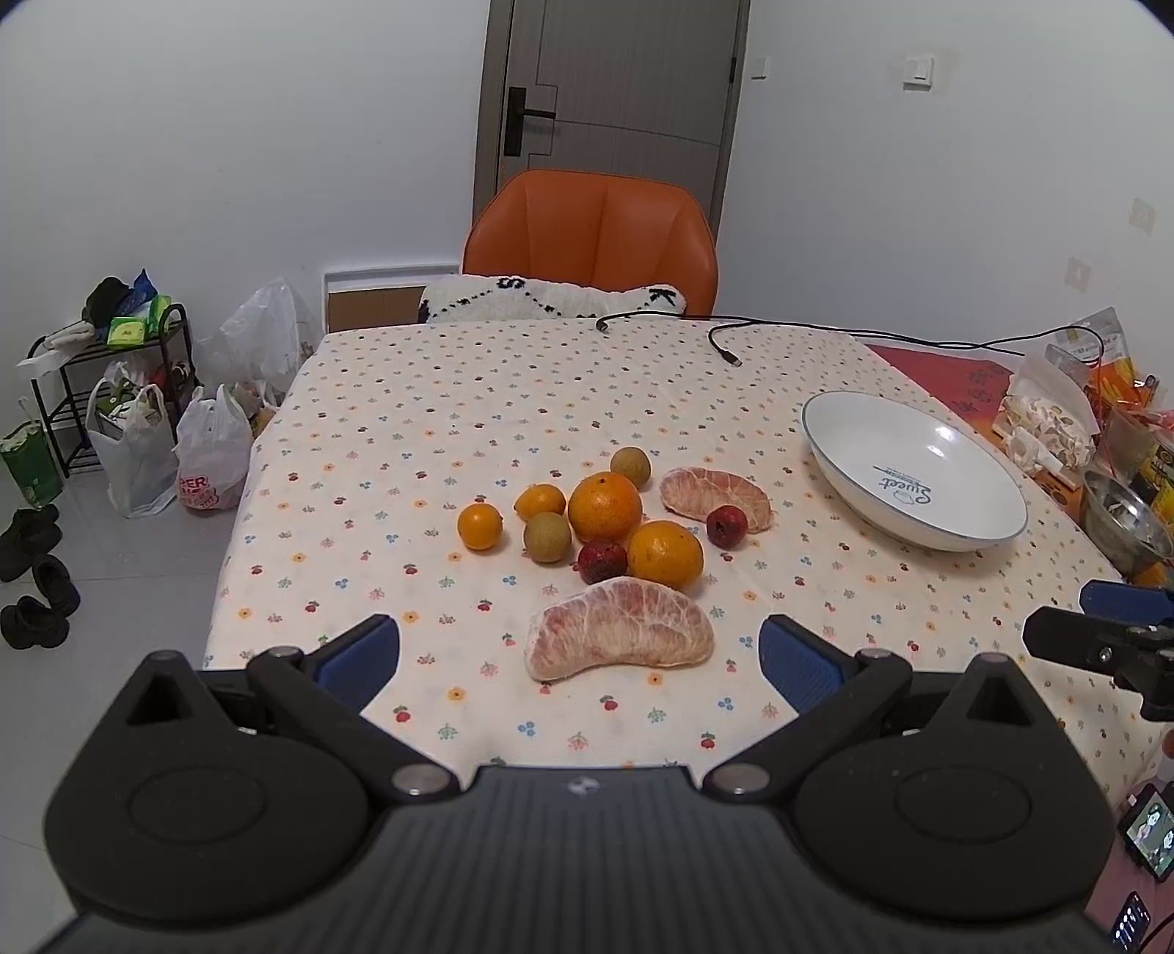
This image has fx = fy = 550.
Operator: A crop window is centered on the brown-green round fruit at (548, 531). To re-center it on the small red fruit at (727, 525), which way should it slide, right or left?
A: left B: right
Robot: B: right
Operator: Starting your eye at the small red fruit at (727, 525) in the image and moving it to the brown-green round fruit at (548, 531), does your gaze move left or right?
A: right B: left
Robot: B: left
